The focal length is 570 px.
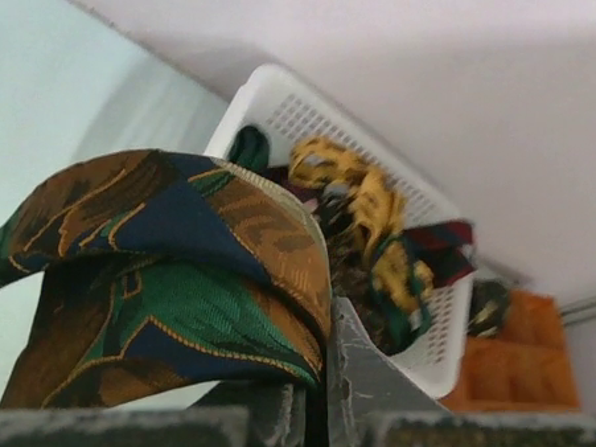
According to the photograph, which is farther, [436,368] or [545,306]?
[545,306]

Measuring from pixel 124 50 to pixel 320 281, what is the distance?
0.624m

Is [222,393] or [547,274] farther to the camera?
[547,274]

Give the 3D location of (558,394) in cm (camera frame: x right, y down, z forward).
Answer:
(39.1, 25.7, 82.1)

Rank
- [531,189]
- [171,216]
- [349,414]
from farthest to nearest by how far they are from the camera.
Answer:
[531,189] > [171,216] > [349,414]

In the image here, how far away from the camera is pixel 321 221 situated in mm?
648

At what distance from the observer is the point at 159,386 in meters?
0.093

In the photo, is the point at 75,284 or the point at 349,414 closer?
the point at 349,414

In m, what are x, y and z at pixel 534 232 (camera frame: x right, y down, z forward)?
(0.359, 0.013, 0.842)

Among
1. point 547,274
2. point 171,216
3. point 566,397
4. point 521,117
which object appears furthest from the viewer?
point 547,274

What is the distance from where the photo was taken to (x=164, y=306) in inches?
3.86

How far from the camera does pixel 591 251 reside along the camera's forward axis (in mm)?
851

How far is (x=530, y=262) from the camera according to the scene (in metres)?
0.909

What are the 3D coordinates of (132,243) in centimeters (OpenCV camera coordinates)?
(-2.9, 0.4, 10.2)

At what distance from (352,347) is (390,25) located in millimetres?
559

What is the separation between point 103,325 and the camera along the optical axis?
10.2 centimetres

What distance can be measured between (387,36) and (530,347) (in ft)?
1.655

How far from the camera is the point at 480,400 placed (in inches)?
28.27

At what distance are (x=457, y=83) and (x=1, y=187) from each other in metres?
0.484

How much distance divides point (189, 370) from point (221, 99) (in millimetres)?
657

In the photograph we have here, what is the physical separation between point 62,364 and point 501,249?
2.857 ft

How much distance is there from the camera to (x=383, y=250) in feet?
2.179

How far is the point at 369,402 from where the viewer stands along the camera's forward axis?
78mm
